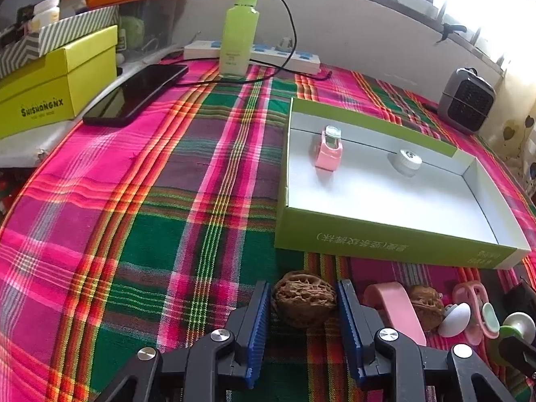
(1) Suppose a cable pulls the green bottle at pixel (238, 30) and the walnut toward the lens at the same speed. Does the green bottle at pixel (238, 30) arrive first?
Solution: No
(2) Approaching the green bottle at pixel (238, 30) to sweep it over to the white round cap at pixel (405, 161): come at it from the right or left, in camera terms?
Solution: Left
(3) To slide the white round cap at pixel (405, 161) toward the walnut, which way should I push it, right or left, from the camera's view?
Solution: Left
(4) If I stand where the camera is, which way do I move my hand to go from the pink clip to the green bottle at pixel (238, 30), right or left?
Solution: Left
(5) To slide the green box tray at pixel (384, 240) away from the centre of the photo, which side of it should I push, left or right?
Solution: Left
